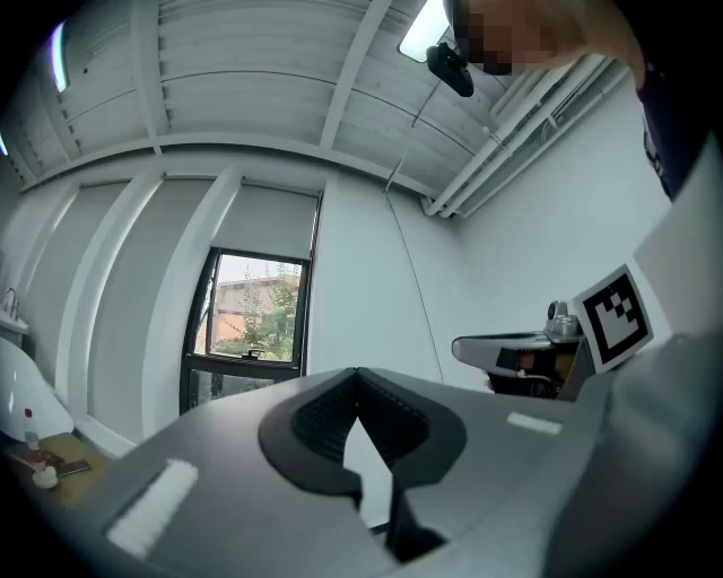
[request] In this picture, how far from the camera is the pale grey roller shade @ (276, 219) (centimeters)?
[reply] 123.1
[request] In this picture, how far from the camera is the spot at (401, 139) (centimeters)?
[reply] 126.5
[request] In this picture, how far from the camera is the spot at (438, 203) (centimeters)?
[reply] 156.2
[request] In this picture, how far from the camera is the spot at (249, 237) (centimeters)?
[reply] 109.1
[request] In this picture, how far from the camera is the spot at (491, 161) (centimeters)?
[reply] 111.8
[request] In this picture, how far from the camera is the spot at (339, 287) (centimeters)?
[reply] 97.5
